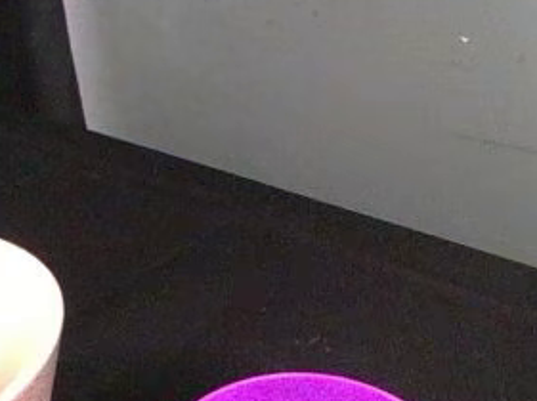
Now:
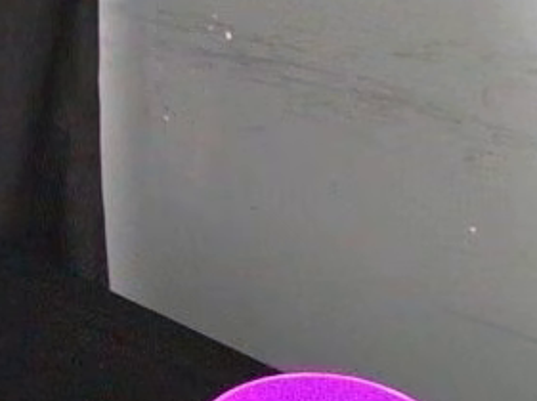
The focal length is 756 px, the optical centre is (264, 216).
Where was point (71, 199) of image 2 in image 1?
[38, 58]
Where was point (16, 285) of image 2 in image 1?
out of view
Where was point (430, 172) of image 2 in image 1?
out of view
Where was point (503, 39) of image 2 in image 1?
out of view
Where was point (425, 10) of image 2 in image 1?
out of view
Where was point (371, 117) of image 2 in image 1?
out of view
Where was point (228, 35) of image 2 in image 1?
out of view
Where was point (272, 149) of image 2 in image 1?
out of view
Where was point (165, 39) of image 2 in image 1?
out of view
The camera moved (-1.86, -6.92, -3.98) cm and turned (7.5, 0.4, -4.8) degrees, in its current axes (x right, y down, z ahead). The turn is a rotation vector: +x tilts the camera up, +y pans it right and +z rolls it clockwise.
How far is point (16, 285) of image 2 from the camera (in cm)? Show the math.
Match in image 1: out of view, so can't triangulate
Estimated depth ~ 60.9 cm
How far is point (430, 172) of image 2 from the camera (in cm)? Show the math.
Match in image 1: out of view, so can't triangulate
Estimated depth ~ 74.9 cm
